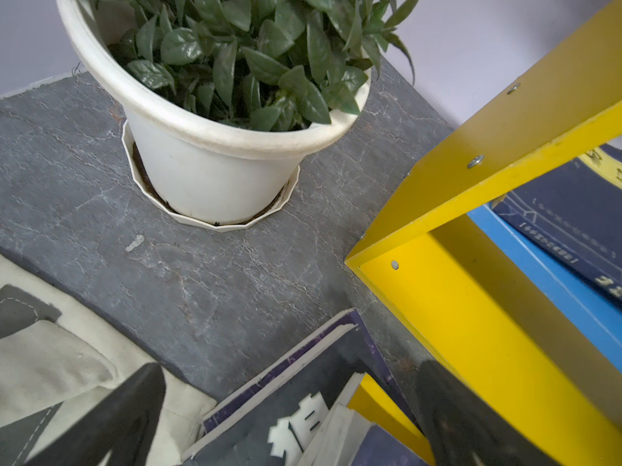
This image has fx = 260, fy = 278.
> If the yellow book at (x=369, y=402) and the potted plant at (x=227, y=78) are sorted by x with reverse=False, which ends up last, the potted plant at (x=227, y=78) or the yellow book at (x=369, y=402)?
the yellow book
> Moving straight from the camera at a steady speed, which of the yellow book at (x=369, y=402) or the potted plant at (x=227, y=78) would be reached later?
the yellow book
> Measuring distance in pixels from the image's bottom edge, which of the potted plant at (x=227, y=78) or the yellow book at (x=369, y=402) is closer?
the yellow book
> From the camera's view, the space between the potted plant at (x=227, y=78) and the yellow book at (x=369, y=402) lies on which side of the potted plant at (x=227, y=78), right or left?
right
